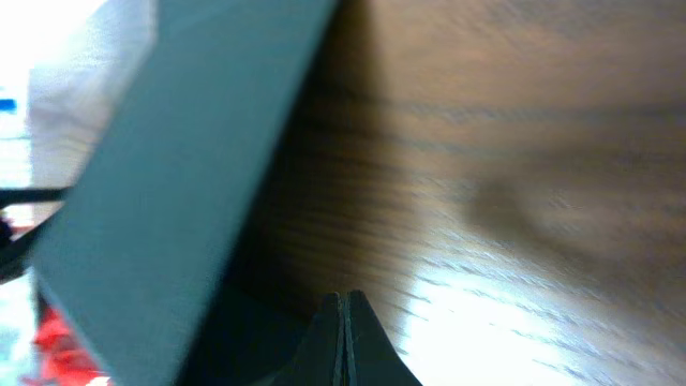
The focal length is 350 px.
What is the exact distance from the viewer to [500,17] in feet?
0.347

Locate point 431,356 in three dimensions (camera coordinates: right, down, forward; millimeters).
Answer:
(33, 60, 126)

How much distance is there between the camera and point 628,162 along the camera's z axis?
0.087m

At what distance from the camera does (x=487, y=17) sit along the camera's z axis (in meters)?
0.108

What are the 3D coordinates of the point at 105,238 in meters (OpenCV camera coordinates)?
(-0.109, 0.022, 0.161)

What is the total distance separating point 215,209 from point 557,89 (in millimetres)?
109

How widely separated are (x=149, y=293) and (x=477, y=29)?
0.456 feet

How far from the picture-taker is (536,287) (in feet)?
0.336

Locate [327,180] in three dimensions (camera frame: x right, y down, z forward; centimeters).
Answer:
(-0.6, -0.5, 15.6)

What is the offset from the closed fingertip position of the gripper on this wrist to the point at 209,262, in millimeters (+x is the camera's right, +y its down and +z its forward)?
(-39, -14, 10)

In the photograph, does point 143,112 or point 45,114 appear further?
point 45,114

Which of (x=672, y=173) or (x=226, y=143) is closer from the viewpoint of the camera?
(x=672, y=173)

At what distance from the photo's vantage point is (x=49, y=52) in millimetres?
531

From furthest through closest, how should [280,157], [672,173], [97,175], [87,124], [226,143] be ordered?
[87,124] → [97,175] → [280,157] → [226,143] → [672,173]

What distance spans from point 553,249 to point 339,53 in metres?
0.110

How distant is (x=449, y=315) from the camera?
0.121m

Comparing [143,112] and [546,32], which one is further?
[143,112]

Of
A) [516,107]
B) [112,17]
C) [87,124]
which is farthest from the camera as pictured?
[87,124]

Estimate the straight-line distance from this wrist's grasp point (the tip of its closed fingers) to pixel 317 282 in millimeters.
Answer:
70

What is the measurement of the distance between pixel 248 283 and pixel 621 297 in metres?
0.170

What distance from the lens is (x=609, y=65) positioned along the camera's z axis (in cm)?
8.9

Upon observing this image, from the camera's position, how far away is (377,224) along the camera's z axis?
13.9 cm

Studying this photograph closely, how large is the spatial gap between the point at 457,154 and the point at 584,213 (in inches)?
1.58

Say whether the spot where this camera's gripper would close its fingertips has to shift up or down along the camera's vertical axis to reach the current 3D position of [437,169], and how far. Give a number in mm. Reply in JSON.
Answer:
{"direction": "up", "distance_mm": 42}

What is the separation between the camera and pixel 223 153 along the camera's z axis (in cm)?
13.0

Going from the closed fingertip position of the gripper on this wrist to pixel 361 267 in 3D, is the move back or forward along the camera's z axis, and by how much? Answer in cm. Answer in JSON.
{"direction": "forward", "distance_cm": 5.1}
